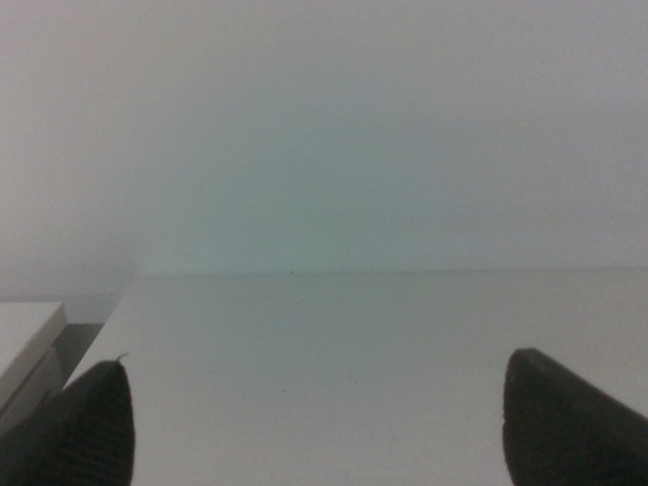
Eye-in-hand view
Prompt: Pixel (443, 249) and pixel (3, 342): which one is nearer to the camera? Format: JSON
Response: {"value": "pixel (3, 342)"}

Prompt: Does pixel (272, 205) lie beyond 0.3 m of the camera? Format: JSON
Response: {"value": true}

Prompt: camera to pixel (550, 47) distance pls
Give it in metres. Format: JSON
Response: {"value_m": 0.575}

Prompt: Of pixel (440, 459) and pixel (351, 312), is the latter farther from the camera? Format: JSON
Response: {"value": true}

